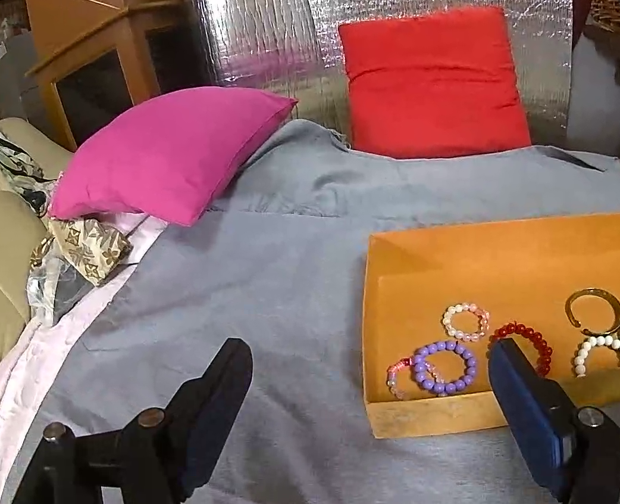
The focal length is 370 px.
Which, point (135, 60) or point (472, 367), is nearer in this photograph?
point (472, 367)

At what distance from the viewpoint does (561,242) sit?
1.120 feet

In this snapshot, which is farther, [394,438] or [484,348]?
[484,348]

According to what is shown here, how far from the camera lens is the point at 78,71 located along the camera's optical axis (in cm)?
75.0

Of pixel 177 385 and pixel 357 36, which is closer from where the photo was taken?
pixel 177 385

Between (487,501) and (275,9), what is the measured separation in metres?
1.02

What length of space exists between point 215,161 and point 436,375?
401 millimetres

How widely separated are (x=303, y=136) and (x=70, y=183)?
43.4 centimetres

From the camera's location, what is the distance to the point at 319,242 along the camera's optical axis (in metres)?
0.50

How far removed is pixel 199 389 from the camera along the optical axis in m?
0.09

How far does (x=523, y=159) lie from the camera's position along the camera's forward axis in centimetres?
57.9

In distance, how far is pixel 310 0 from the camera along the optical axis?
761 mm

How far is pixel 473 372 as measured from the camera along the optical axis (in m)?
0.28

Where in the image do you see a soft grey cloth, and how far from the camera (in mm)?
[261, 314], 415 mm

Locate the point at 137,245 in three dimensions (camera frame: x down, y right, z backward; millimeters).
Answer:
(-10, -319, -621)

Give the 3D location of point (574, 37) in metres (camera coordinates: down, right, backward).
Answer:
(-0.568, 0.660, -0.638)

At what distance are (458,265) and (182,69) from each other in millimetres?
932

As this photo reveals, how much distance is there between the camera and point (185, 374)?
36.7 centimetres
